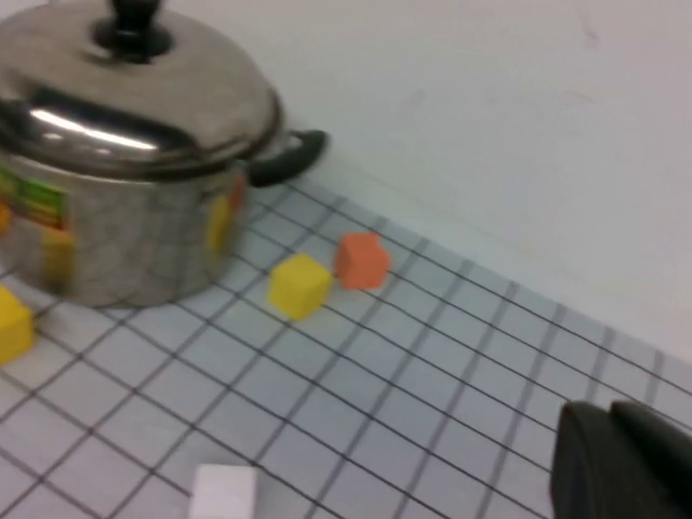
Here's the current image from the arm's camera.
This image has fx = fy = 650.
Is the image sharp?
No, it's somewhat blurry

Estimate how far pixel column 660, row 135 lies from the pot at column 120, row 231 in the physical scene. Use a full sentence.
Pixel column 660, row 135 lies at a distance from the pot at column 120, row 231 of about 40 centimeters.

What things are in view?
Lidded metal pot, yellow blocks, orange block, white block, dark gripper part

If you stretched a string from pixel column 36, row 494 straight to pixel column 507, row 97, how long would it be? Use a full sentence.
The actual distance between pixel column 36, row 494 and pixel column 507, row 97 is close to 44 centimeters.

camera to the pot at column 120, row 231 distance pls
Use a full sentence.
Along the camera's viewing axis, the pot at column 120, row 231 is 43 centimeters out.

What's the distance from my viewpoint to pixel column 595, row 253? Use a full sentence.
Pixel column 595, row 253 lies at roughly 58 centimeters from the camera.

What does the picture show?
A shiny metal pot with a lid stands on a white surface with a dark grid, near a few yellow, orange and white blocks.

